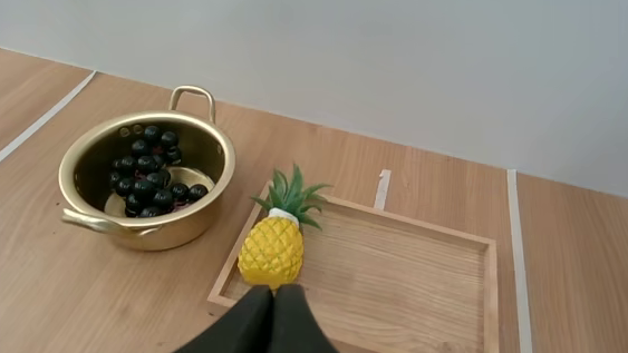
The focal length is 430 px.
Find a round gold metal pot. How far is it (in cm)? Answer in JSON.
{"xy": [206, 148], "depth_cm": 48.3}
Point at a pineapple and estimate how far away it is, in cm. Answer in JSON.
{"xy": [271, 253], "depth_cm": 37.7}
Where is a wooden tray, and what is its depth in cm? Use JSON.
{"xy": [403, 290], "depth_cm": 42.8}
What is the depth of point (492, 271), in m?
0.43
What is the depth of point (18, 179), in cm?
48.7
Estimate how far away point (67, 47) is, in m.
0.62
